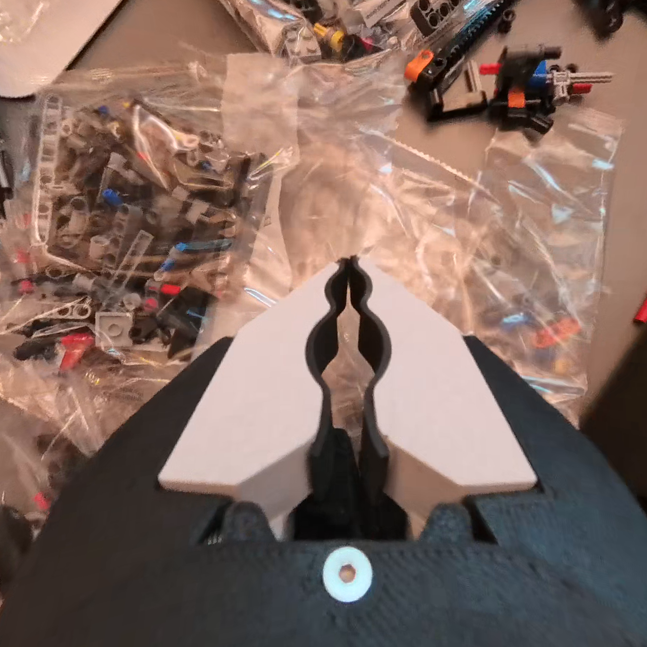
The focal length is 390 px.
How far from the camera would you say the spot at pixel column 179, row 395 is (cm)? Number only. 8.3
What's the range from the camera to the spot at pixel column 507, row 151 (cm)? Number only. 18.9
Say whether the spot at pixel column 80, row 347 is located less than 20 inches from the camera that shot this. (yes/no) yes
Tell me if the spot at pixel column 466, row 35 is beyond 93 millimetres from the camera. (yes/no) yes
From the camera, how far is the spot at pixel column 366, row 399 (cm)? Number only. 8.0
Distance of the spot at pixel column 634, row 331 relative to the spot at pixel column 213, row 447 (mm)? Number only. 200
